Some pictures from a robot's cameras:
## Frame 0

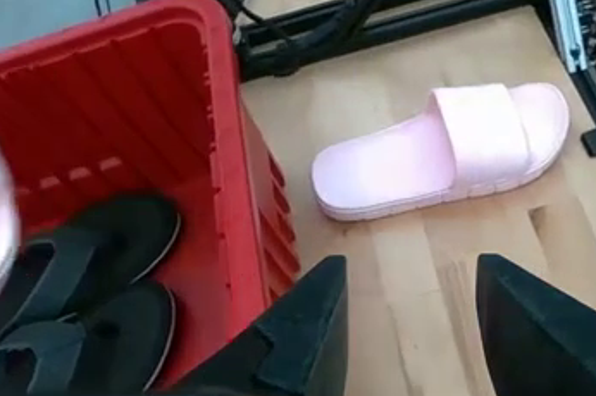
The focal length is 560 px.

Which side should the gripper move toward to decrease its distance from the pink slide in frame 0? right
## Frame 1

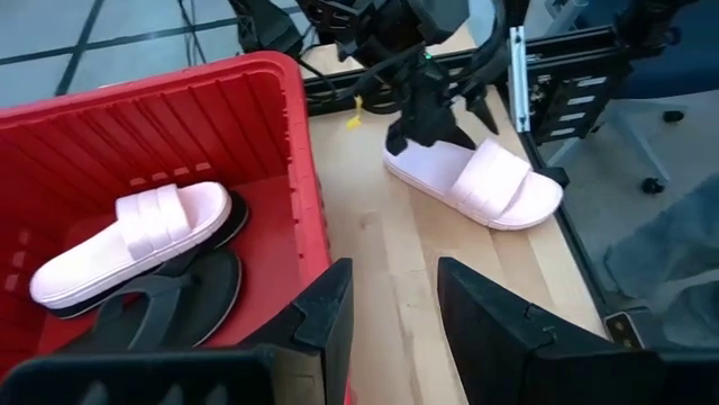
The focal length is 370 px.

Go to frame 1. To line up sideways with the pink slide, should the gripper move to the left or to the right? left
